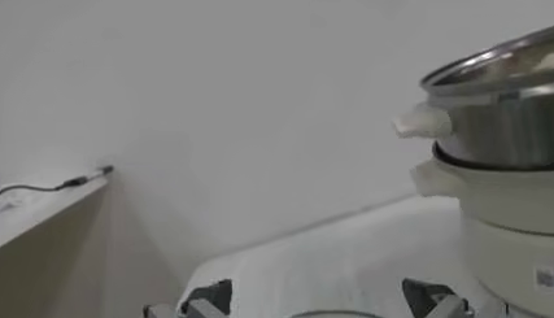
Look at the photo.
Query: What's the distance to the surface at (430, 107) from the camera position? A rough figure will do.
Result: In this image, the depth of the surface at (430, 107) is roughly 38cm.
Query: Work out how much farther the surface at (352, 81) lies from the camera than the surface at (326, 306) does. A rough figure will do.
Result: Relative to the camera, the surface at (352, 81) is deeper than the surface at (326, 306) by 21cm.
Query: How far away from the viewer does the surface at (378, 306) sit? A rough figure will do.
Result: The z-distance from the camera to the surface at (378, 306) is 46cm.
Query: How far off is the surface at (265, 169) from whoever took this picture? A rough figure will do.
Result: The camera sees the surface at (265, 169) at a depth of 75cm.
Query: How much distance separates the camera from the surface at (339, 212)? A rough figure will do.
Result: The depth of the surface at (339, 212) is 76cm.
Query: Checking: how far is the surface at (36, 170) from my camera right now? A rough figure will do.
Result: Measured from the camera, the surface at (36, 170) is 77cm away.
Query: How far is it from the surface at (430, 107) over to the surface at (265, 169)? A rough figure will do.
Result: The segment joining the surface at (430, 107) and the surface at (265, 169) has a length of 40cm.
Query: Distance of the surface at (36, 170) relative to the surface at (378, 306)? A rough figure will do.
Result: The surface at (36, 170) lies at a distance from the surface at (378, 306) of about 64cm.
